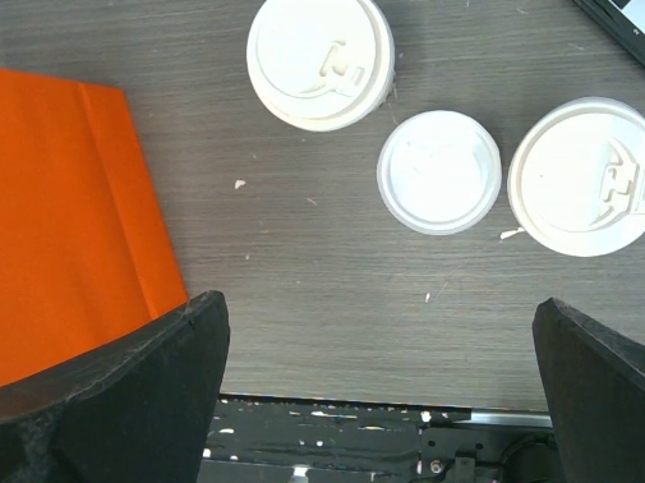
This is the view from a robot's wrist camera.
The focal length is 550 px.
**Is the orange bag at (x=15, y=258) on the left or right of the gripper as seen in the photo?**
left

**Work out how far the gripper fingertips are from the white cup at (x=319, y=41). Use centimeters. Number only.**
22

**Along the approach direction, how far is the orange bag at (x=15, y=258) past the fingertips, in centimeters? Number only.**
12

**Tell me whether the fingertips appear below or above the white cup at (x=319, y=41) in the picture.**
below

